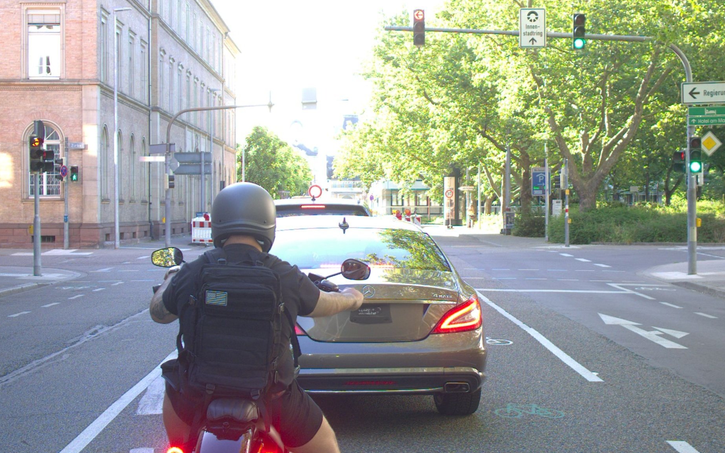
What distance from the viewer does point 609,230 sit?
54337 mm

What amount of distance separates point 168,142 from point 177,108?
3.38 metres

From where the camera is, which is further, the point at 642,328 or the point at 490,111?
the point at 490,111

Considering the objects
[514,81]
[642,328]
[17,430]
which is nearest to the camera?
[17,430]

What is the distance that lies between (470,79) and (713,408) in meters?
59.2

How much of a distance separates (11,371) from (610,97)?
44067 mm

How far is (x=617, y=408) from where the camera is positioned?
10.3 meters

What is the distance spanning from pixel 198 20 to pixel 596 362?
60275 millimetres

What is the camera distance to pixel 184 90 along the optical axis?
66.6 metres

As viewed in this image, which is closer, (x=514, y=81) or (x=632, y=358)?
(x=632, y=358)

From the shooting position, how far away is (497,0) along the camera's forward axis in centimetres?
5281

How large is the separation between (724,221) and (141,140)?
23545 millimetres

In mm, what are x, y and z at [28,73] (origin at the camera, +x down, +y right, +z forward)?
(-5451, -12037, 48339)

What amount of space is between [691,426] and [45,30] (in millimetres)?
42336

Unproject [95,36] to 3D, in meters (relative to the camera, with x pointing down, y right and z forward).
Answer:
(-6.78, -9.59, 48.28)

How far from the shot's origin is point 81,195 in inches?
1900

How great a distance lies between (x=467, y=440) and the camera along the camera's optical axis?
29.1 ft

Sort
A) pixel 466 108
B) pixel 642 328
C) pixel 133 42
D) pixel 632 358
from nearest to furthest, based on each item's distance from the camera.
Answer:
1. pixel 632 358
2. pixel 642 328
3. pixel 133 42
4. pixel 466 108

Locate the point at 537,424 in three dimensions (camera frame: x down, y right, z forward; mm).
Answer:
(1374, 1219, 9385)

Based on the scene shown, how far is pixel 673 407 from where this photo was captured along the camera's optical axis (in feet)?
33.9

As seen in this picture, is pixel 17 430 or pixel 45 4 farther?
pixel 45 4

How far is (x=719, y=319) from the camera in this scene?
63.2 feet

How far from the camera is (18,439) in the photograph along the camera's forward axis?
8.96m
